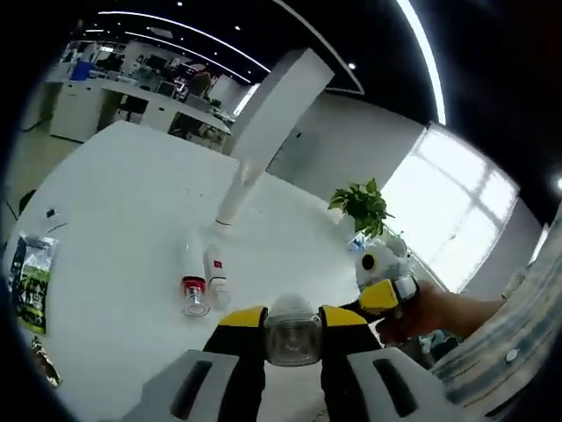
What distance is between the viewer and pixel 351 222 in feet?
3.431

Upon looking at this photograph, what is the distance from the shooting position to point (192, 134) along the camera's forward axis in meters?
2.726

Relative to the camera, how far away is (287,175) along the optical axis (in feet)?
11.333

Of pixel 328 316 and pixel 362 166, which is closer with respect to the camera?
pixel 328 316

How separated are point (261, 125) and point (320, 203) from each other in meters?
1.732

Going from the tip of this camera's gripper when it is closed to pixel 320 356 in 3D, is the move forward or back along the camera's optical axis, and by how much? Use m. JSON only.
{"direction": "back", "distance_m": 0.048}

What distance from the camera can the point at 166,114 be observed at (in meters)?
1.479

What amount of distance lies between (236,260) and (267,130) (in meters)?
2.642

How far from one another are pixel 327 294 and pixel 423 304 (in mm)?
321

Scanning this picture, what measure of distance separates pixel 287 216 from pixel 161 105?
1.994m

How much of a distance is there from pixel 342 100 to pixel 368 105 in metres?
0.594

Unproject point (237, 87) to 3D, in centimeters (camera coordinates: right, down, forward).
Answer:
(-173.4, -451.0, 482.6)

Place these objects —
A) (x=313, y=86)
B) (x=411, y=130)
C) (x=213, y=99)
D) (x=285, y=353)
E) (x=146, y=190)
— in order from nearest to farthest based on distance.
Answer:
(x=285, y=353)
(x=146, y=190)
(x=411, y=130)
(x=313, y=86)
(x=213, y=99)

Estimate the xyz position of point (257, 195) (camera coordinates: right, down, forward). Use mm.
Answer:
(-136, -116, 788)

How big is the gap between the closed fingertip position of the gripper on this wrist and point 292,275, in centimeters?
35.2

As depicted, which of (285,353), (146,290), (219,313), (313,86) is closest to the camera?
(285,353)

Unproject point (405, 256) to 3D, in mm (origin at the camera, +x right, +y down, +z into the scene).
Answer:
(172, 50, 235)

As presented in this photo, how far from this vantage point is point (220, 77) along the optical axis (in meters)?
4.322

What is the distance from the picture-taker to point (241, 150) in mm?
2606

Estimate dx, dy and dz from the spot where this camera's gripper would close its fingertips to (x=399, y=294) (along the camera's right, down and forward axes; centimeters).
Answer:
(12.4, 3.0, 4.4)

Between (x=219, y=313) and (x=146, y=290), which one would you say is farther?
(x=219, y=313)

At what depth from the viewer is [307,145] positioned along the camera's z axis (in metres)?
3.253

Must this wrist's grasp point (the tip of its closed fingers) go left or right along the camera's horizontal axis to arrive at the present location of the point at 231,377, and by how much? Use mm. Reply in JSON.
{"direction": "left", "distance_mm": 18}

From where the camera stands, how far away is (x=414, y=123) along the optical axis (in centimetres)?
203.6

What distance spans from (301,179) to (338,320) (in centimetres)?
325.7

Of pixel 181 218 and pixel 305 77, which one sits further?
pixel 305 77

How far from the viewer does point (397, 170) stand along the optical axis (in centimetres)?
221.5
